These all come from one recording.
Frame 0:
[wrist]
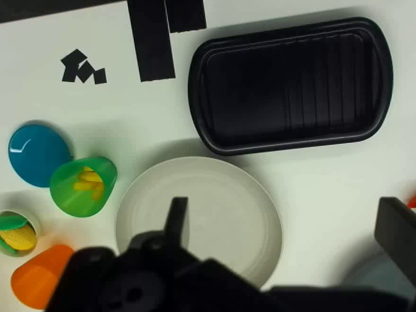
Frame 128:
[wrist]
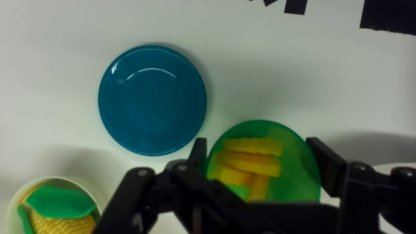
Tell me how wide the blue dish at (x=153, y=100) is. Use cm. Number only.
10
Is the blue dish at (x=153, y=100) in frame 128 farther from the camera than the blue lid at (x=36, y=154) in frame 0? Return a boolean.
false
